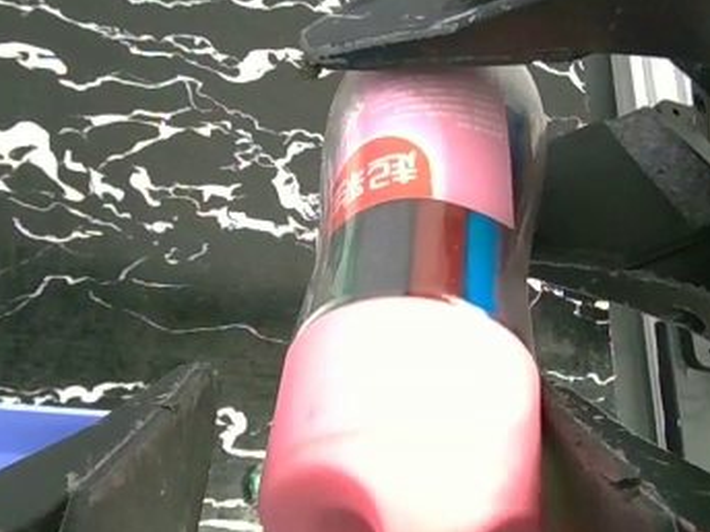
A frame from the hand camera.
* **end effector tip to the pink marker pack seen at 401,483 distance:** 5 cm.
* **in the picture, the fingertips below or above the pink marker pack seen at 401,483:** Above.
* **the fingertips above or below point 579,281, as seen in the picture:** Below.
